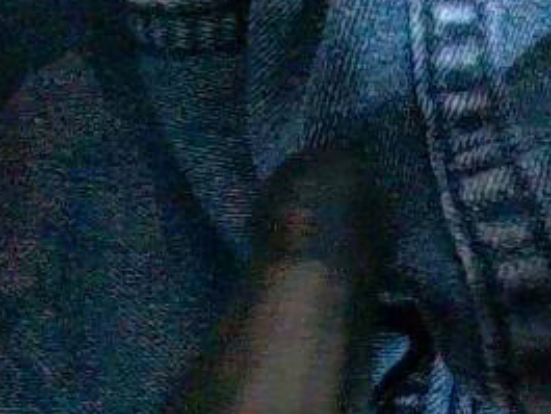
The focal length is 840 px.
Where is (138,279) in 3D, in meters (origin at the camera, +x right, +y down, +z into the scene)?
(-0.018, 0.010, 0.122)

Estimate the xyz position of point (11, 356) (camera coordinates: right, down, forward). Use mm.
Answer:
(-38, 22, 133)

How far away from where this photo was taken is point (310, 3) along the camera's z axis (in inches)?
4.35

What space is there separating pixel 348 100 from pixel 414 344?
3.1cm

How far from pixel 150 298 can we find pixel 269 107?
0.03m

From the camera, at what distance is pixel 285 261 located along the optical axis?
0.07 meters

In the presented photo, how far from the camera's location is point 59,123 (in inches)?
5.34

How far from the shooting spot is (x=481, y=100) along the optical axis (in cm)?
10.0

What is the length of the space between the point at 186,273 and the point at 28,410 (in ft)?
0.11

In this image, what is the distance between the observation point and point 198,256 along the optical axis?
0.12 m

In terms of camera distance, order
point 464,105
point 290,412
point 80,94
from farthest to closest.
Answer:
point 80,94
point 464,105
point 290,412

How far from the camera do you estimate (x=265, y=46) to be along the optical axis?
113 mm

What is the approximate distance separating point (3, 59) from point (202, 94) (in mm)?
30

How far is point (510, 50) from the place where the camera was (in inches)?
4.01

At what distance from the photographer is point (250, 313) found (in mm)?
67

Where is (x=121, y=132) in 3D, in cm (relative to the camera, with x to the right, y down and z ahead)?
(-2.3, -1.2, 13.4)

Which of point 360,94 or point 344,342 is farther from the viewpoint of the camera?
point 360,94

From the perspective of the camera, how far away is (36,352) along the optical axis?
0.13 meters

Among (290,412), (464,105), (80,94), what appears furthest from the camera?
(80,94)

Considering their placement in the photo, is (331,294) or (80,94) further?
(80,94)

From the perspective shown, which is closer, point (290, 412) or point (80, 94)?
point (290, 412)

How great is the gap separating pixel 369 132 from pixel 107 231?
0.04m
